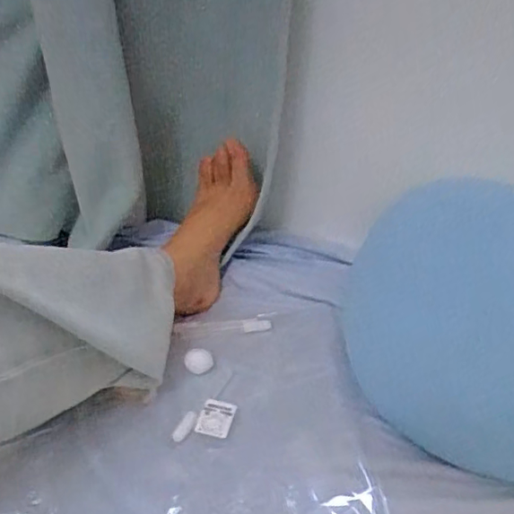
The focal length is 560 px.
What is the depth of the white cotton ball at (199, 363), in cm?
59.4
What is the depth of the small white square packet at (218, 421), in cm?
52.4
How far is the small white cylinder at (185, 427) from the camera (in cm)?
52.4
